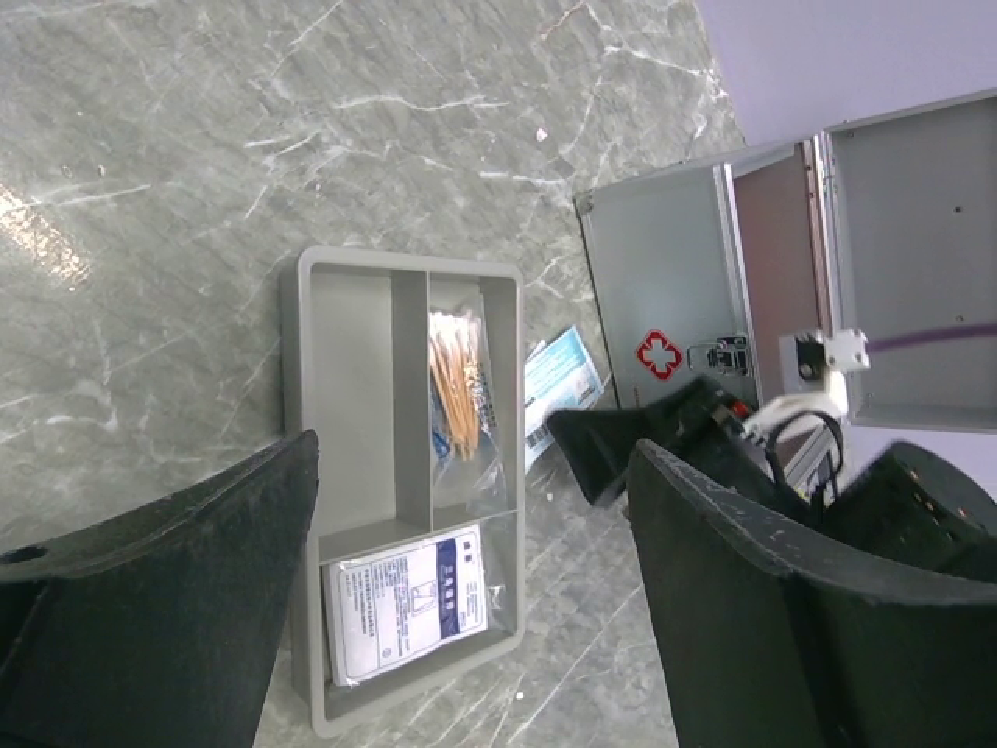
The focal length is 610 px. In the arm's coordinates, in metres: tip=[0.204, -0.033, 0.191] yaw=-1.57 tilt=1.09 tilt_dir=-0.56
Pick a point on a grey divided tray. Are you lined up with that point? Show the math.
Grey divided tray: pixel (355, 390)
Spot straight below the gripper: (200, 405)
Gap right in the image ≈ 0.080 m
Gap up in the image ≈ 0.005 m
Image right, in the arm's axes = (cos(yaw), sin(yaw)) = (cos(-1.57), sin(-1.57)) = (0.001, -1.000)
Image up, in the arm's axes = (-sin(yaw), cos(yaw)) = (1.000, 0.001)
Move = gap right × image right + gap up × image up = 0.080 × (0.001, -1.000) + 0.005 × (1.000, 0.001) = (0.005, -0.080) m
New position = tip + move = (0.204, -0.033) + (0.005, -0.080) = (0.209, -0.113) m
Distance to move = √(0.005² + (-0.080)²) = 0.080 m
Lined up (within 0.02 m)? 0.080 ≥ 0.02, so no
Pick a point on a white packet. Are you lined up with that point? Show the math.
White packet: pixel (410, 600)
Spot straight below the gripper: (200, 405)
Gap right in the image ≈ 0.100 m
Gap up in the image ≈ -0.110 m
Image right, in the arm's axes = (cos(yaw), sin(yaw)) = (cos(-1.57), sin(-1.57)) = (0.001, -1.000)
Image up, in the arm's axes = (-sin(yaw), cos(yaw)) = (1.000, 0.001)
Move = gap right × image right + gap up × image up = 0.100 × (0.001, -1.000) + (-0.110) × (1.000, 0.001) = (-0.110, -0.100) m
New position = tip + move = (0.204, -0.033) + (-0.110, -0.100) = (0.094, -0.133) m
Distance to move = √((-0.110)² + (-0.100)²) = 0.149 m
Lined up (within 0.02 m)? 0.149 ≥ 0.02, so no
